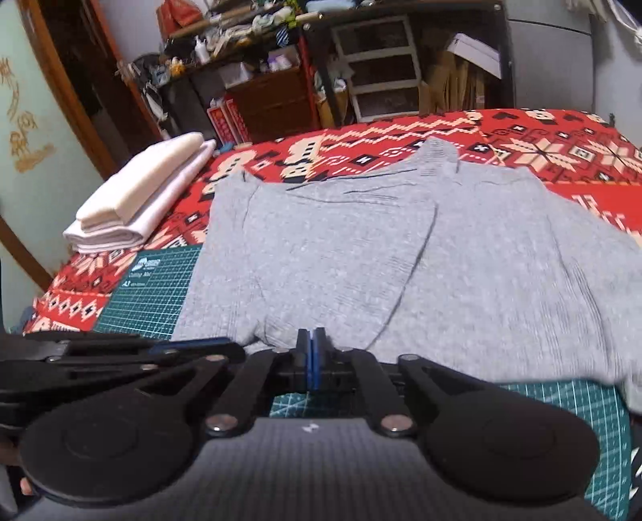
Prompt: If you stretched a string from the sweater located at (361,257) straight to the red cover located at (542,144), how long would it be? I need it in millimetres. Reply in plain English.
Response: Close to 282 millimetres.

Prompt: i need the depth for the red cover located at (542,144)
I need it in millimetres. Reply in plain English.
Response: I'd estimate 254 millimetres.

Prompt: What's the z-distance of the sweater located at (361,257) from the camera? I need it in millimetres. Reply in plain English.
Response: 210 millimetres.

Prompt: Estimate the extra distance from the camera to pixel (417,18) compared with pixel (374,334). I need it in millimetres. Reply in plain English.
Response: That's about 968 millimetres.

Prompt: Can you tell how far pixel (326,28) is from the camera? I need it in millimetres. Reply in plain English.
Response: It's roughly 1320 millimetres from the lens.

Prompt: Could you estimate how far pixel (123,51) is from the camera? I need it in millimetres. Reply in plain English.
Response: I'd say 1695 millimetres.

